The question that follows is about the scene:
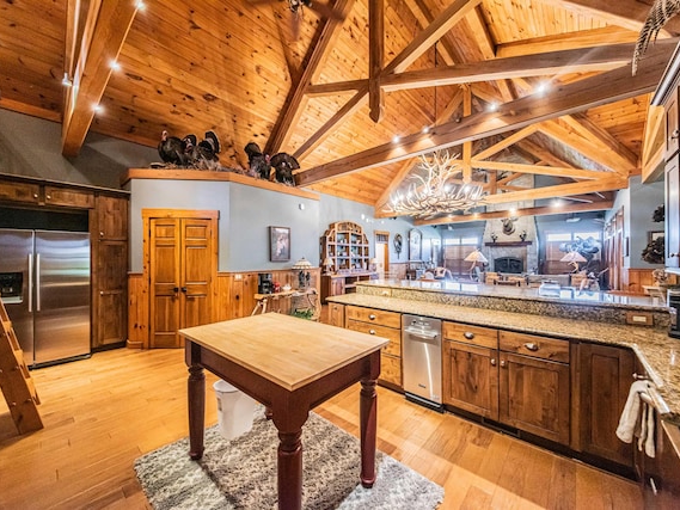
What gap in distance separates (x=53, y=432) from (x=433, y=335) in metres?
3.31

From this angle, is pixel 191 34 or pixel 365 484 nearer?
pixel 365 484

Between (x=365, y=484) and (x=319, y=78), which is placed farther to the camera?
(x=319, y=78)

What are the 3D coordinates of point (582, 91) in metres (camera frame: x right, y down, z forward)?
(2.56, -1.72, 2.87)

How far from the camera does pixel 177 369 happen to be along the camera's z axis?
3.65 metres

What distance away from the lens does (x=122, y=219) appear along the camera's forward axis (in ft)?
14.7

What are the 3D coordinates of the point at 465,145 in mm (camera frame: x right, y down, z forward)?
(3093, -2692, 6782)

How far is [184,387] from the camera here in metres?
3.18

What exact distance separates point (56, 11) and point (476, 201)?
241 inches

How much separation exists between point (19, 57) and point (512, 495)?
651cm

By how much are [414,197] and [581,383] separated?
12.5ft

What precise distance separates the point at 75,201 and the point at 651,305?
254 inches

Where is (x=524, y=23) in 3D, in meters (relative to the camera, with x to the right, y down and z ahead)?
(2.43, -3.05, 3.61)

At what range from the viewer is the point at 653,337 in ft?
5.81

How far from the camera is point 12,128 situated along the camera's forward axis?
12.7ft

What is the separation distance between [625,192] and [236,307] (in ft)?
25.2

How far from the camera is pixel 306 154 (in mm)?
6126

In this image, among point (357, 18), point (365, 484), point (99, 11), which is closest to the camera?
point (365, 484)

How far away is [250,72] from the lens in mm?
4809

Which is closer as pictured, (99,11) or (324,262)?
(99,11)

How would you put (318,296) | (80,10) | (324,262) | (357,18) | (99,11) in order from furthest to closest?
(324,262) → (318,296) → (357,18) → (80,10) → (99,11)

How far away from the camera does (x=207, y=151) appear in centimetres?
480

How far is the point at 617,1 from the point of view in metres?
2.13
